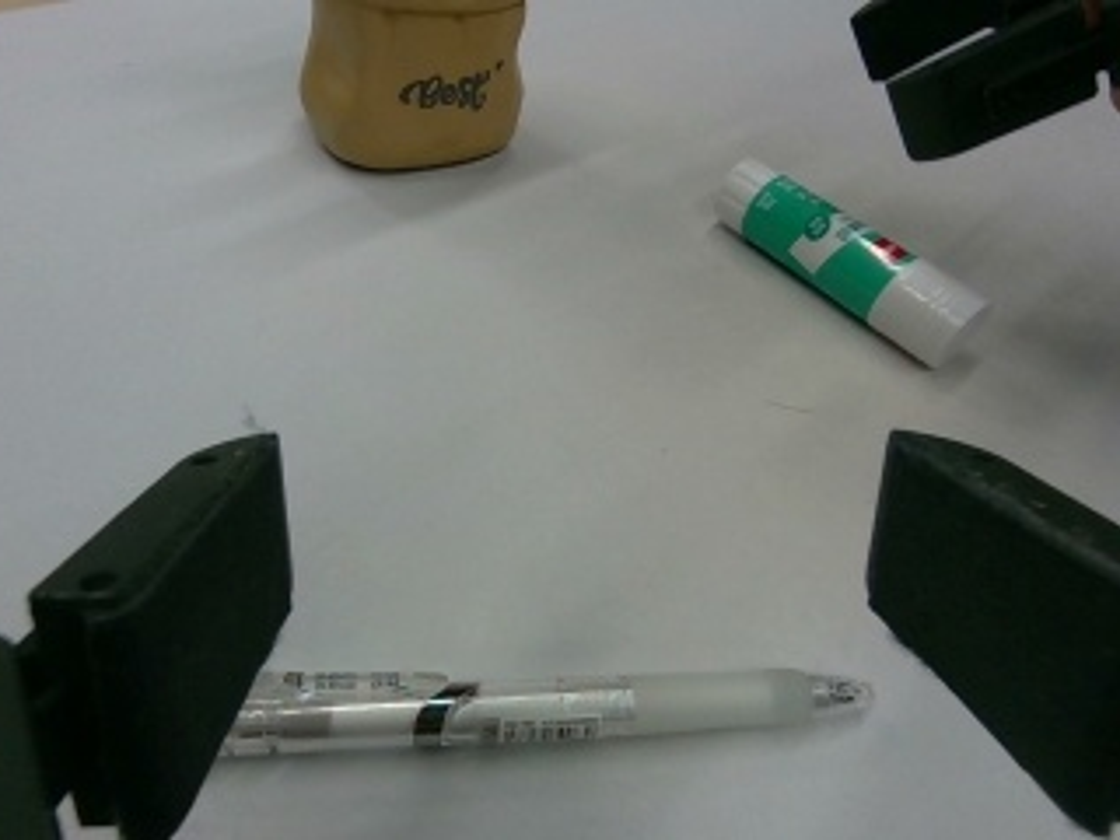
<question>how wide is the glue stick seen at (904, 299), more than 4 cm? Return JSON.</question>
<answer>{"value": false}</answer>
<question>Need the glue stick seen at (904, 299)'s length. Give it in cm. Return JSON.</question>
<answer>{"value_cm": 9.7}</answer>
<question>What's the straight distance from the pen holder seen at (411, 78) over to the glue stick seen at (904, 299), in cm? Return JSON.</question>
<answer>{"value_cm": 17.7}</answer>
